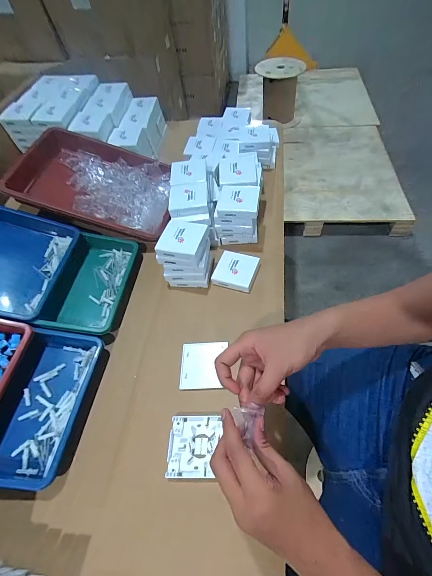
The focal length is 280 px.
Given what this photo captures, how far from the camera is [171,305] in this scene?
24.19 inches

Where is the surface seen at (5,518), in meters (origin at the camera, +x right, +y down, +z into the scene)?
(-0.308, 0.342, 0.438)

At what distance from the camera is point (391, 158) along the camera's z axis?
5.904 feet

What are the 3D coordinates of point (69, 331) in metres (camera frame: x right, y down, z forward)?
(-0.267, 0.082, 0.548)

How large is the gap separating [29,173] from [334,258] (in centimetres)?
151.7

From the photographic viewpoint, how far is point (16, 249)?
637mm

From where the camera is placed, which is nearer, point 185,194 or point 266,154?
point 185,194

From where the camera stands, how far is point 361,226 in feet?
5.243

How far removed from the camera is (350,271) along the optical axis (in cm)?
144.3

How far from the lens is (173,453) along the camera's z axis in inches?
17.53

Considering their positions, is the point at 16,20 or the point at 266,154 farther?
the point at 16,20

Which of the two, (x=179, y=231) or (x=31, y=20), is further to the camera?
(x=31, y=20)

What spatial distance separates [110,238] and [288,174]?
4.905 ft

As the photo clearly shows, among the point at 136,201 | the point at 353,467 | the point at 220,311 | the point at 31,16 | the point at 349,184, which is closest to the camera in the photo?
the point at 353,467

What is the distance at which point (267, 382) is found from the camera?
12.46 inches

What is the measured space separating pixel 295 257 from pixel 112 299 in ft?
4.317

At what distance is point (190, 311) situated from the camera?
0.615 m

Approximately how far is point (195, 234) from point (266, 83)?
1.825 m

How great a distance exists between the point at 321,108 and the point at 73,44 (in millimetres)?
1764

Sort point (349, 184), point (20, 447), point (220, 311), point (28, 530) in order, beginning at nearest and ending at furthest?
point (28, 530)
point (20, 447)
point (220, 311)
point (349, 184)

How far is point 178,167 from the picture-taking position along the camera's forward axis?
0.693m

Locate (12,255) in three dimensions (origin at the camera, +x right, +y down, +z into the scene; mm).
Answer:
(-418, -67, 631)

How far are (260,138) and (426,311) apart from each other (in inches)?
24.91
